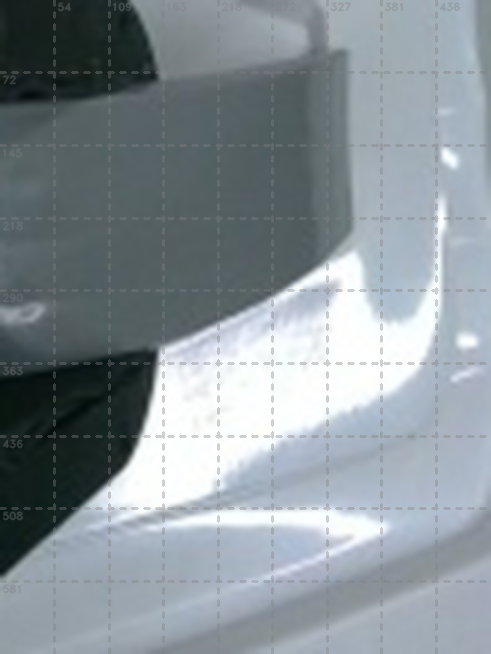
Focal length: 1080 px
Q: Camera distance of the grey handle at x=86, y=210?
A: 8.8 cm
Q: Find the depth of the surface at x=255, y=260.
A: 10.8 cm
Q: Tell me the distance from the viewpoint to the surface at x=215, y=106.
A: 9.5 cm
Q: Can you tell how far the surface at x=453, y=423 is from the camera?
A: 18.2 cm
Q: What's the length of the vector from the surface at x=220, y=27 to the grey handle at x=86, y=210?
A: 7.1 cm
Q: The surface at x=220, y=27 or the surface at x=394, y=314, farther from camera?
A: the surface at x=394, y=314
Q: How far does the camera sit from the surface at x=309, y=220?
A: 11.7 cm
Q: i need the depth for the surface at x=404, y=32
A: 16.9 cm
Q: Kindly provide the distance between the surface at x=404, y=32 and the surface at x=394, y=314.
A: 4.5 cm
